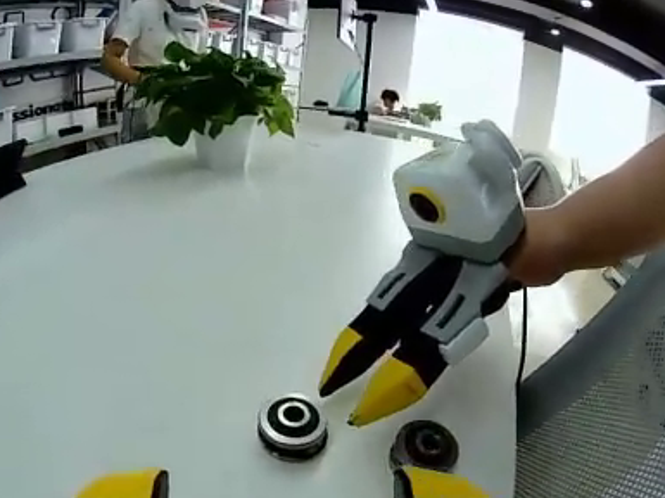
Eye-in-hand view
Q1. Can you measure the point at x=87, y=360 to the point at x=341, y=170 (cm)? Answer in JSON.
A1. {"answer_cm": 77.0}

Q2. Tell me how far into the scene the point at x=6, y=441 sits, measured from the camera. Answer in cm. Answer in JSON.
A2. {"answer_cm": 14.2}

Q3. what's the real distance the point at x=126, y=438 to the point at x=6, y=441
Answer in cm. Answer in JSON.
A3. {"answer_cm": 9.5}

Q4. For this photo, is the point at x=87, y=360 or the point at x=126, y=438 closer to the camera? Answer in JSON.
A4. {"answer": "point at x=126, y=438"}

Q5. From the camera's point of view, which is nearer: the point at x=19, y=87 or the point at x=510, y=159? Answer in JSON.
A5. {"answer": "point at x=510, y=159"}

Q6. distance from camera to the point at x=97, y=42 (cm)? Answer in JSON.
A6. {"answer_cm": 170.0}

Q7. What's the depth to the point at x=341, y=170 (cm)? Answer in JSON.
A7. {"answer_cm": 91.4}

